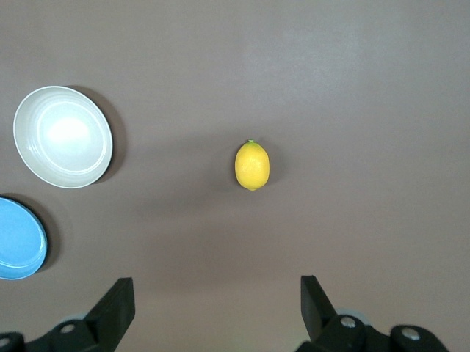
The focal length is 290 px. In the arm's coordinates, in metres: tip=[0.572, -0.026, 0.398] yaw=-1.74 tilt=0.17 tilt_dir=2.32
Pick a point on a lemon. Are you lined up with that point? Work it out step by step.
Lemon: pixel (252, 160)
Where the gripper would land: (248, 163)
Gap right in the image ≈ 0.007 m
Gap up in the image ≈ 0.004 m
Image right, in the arm's axes = (cos(yaw), sin(yaw)) = (cos(-1.74), sin(-1.74)) = (-0.168, -0.986)
Image up, in the arm's axes = (-sin(yaw), cos(yaw)) = (0.986, -0.168)
Move = gap right * image right + gap up * image up = 0.007 * (-0.168, -0.986) + 0.004 * (0.986, -0.168) = (0.003, -0.008) m
Target = tip + move = (0.572, -0.026) + (0.003, -0.008) = (0.575, -0.034) m
Distance to move = sqrt(0.003^2 + (-0.008)^2) = 0.009 m
Lined up (within 0.02 m)? 0.009 < 0.02, so yes
